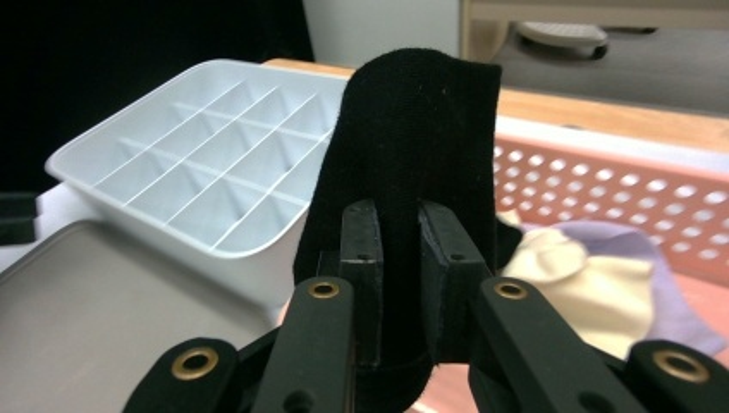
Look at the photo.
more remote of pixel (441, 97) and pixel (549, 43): pixel (549, 43)
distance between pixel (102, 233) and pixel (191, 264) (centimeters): 16
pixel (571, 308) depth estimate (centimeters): 23
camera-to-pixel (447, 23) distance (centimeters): 141
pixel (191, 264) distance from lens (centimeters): 32
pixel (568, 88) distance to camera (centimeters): 150
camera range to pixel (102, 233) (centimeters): 40
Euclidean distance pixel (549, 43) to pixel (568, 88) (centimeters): 30
